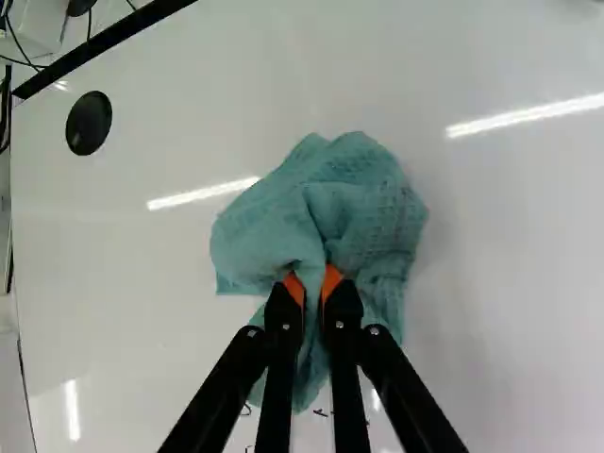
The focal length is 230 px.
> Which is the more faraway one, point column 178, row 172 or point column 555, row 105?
Point column 178, row 172.
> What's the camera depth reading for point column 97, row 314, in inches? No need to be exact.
11 inches.
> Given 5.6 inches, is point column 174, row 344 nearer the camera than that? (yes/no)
No.
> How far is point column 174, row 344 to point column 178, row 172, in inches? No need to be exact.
8 inches.
